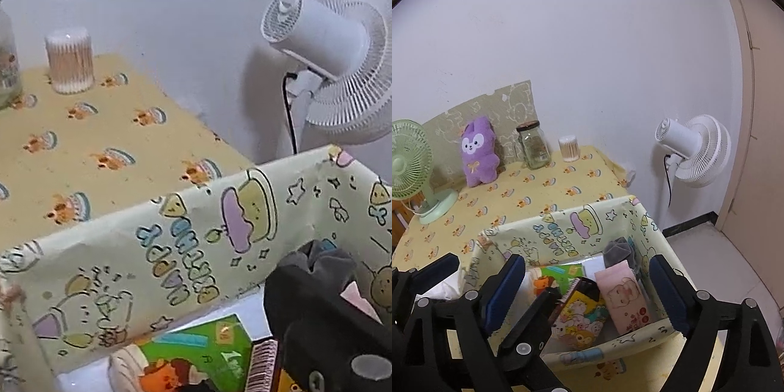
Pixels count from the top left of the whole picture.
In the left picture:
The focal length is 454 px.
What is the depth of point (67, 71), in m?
0.52
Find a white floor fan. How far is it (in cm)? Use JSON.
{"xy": [355, 64], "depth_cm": 63.9}
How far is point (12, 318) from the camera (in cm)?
16.7
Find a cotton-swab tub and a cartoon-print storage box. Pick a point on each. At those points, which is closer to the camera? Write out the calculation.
Cotton-swab tub: pixel (71, 62), depth ≈ 51.5 cm
Cartoon-print storage box: pixel (128, 263), depth ≈ 19.8 cm
Comparison: 19.8 < 51.5
Answer: cartoon-print storage box
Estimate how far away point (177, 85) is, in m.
0.76
